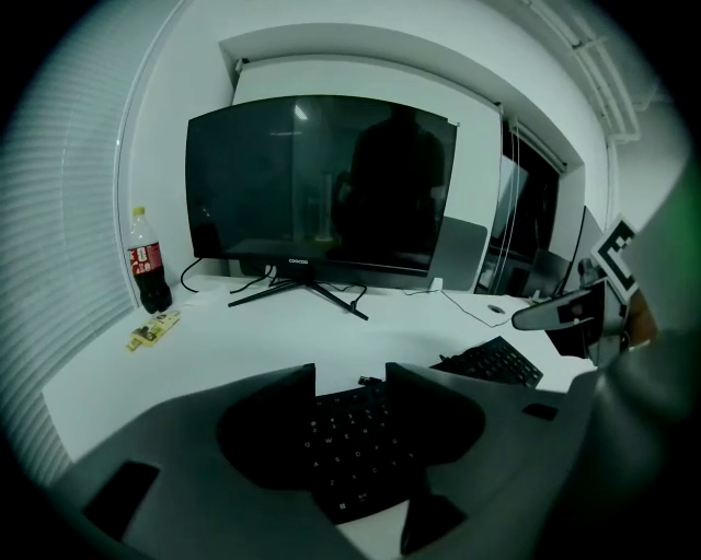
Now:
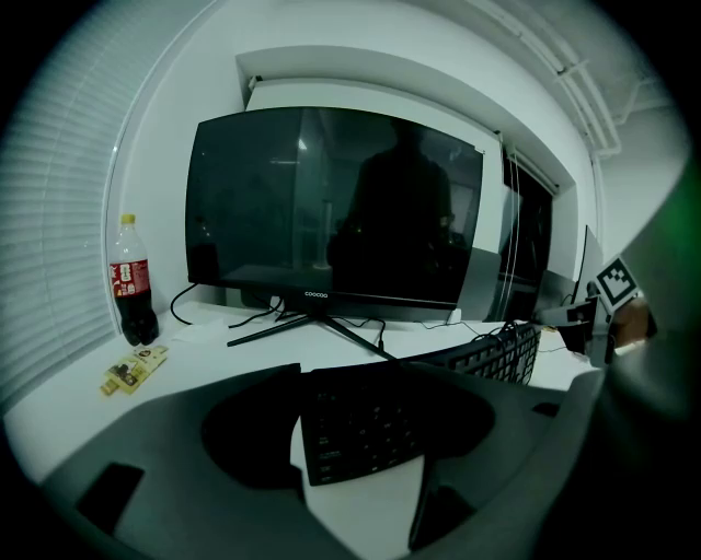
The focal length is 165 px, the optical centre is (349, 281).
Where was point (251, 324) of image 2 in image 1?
[248, 289]
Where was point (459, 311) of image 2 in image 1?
[440, 280]
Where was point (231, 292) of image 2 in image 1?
[233, 263]
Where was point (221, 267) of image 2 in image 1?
[223, 243]
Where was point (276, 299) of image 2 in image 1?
[269, 267]
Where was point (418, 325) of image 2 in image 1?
[399, 291]
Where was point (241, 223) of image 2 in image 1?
[234, 204]
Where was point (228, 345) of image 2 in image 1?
[229, 305]
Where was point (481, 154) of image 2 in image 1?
[457, 127]
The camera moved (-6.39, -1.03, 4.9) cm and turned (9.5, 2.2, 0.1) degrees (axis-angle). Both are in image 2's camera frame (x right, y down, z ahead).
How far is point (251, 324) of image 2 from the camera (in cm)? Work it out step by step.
In image 1: (248, 289)
Lens distortion: too large to triangulate
Depth ≈ 36.0 cm
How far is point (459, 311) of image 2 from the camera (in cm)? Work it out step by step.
In image 1: (440, 280)
Lens distortion: too large to triangulate
Depth ≈ 46.6 cm
